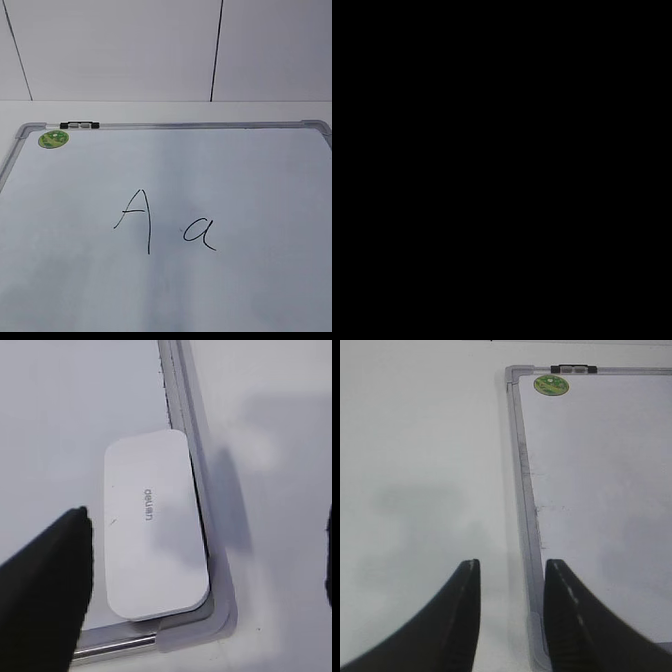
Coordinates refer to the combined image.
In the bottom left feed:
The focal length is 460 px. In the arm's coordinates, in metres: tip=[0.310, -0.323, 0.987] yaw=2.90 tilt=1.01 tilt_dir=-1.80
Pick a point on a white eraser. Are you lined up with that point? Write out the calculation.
White eraser: at (151, 522)
Where the gripper would land if it went straight down: (206, 653)
Error right in the picture ≈ -0.034 m
Error up in the picture ≈ 0.071 m
Picture right, in the arm's axes = (cos(yaw), sin(yaw)) = (cos(2.90), sin(2.90)) = (-0.971, 0.239)
Picture up, in the arm's axes = (-sin(yaw), cos(yaw)) = (-0.239, -0.971)
Move = error right × picture right + error up × picture up = -0.034 × (-0.971, 0.239) + 0.071 × (-0.239, -0.971) = (0.016, -0.077) m
Target = tip + move = (0.310, -0.323) + (0.016, -0.077) = (0.326, -0.400) m
Length of the move = √(0.016² + (-0.077)²) = 0.079 m
Lined up (within 0.02 m)? 0.079 ≥ 0.02, so no
